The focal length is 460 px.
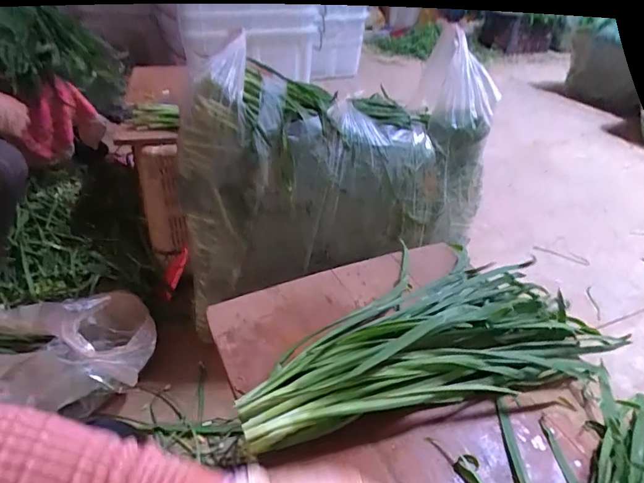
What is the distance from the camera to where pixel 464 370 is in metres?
0.529

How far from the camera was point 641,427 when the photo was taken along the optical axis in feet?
1.604

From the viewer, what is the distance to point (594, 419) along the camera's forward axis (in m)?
0.526

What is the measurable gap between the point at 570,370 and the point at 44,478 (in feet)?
1.864

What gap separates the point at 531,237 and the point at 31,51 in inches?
57.54

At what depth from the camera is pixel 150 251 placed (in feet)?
3.922

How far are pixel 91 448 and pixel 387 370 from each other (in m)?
0.317

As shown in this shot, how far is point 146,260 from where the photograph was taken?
120.1 cm

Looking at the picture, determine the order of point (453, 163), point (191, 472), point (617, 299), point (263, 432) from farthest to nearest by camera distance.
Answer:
1. point (617, 299)
2. point (453, 163)
3. point (263, 432)
4. point (191, 472)

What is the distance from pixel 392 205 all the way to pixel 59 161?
0.946 meters

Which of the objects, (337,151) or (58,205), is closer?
(337,151)

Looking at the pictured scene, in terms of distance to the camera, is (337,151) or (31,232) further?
(31,232)

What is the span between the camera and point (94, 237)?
3.617 ft

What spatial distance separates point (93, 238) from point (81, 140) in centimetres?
33.3

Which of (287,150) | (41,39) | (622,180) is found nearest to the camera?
(287,150)

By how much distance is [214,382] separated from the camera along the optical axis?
97.1 centimetres

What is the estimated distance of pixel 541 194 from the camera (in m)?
1.667

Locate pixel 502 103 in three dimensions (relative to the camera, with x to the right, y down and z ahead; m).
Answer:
(1.019, -0.781, 2.575)

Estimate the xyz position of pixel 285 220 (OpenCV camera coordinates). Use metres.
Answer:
(-0.064, -0.038, 0.805)

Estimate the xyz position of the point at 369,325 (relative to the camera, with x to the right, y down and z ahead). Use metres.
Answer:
(0.061, 0.107, 0.580)

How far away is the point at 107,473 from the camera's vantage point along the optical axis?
265 mm

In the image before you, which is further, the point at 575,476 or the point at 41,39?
the point at 41,39

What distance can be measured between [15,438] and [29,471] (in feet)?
0.072
